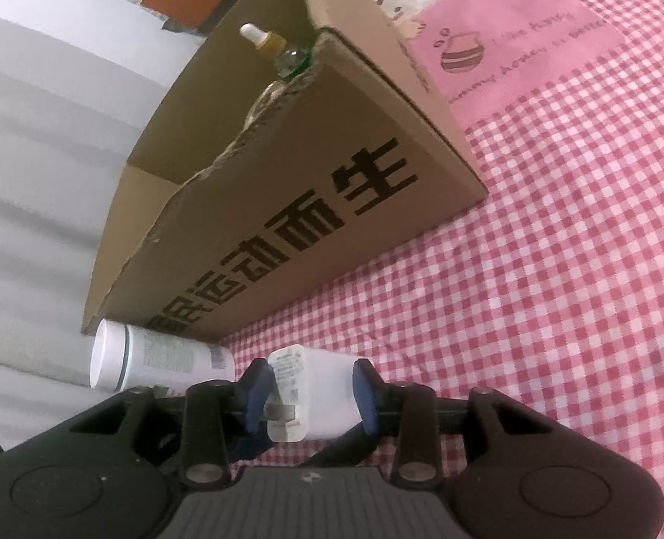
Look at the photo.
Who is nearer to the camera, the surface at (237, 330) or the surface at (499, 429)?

surface at (499, 429)

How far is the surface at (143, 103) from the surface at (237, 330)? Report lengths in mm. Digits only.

1285

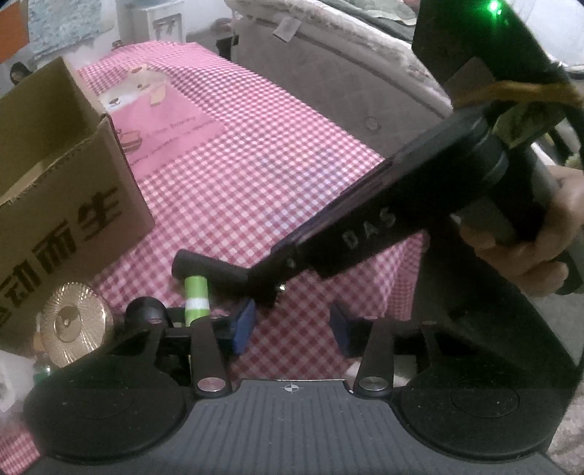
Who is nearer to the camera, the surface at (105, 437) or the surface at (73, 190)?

surface at (105, 437)

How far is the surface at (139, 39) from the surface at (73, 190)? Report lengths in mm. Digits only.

1639

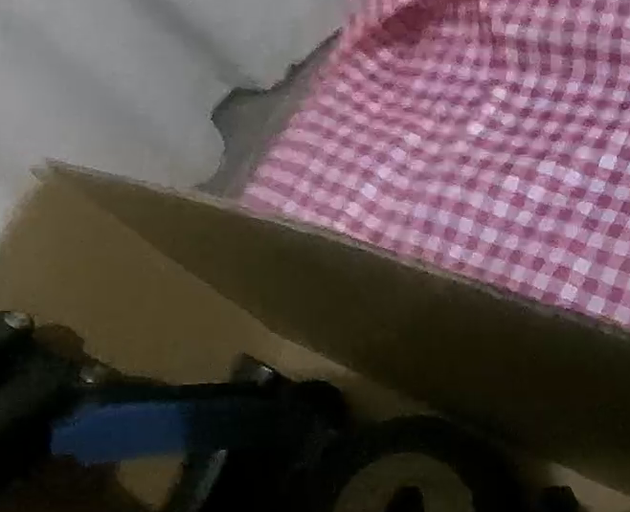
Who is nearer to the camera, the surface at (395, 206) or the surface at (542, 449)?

surface at (542, 449)

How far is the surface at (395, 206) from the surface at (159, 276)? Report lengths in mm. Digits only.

87

